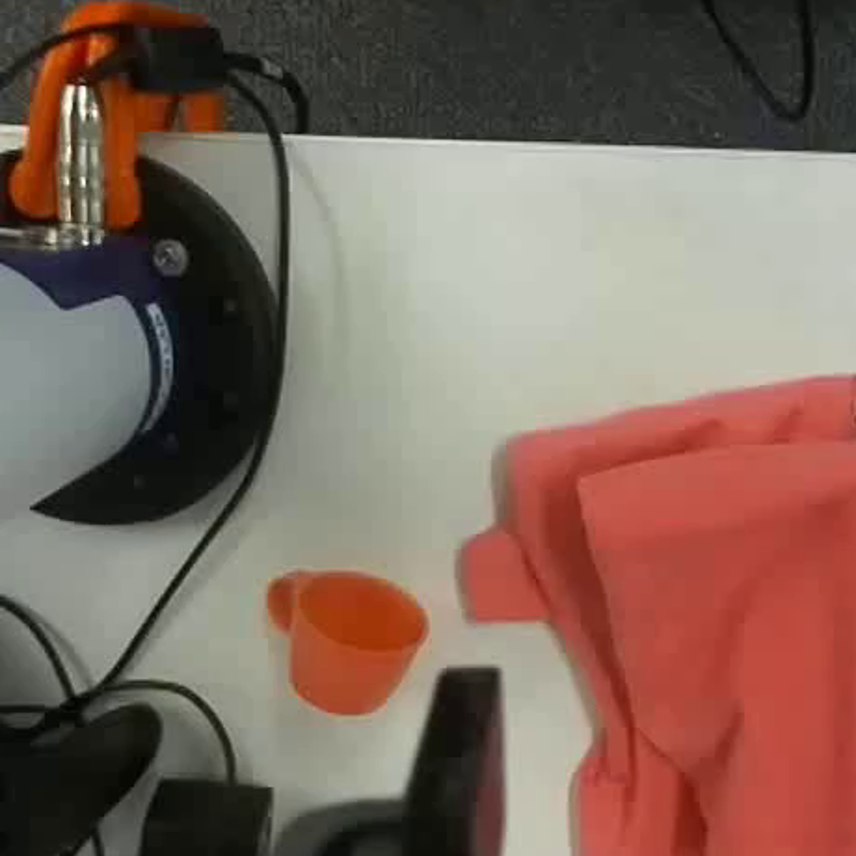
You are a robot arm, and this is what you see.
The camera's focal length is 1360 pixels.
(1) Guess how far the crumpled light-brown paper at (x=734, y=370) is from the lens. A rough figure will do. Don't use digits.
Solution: crumpled light-brown paper not found
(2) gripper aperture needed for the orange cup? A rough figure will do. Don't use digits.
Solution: sixty-one millimetres
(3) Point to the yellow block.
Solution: not in view
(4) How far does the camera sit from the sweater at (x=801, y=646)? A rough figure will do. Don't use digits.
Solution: five hundred fifty-five millimetres
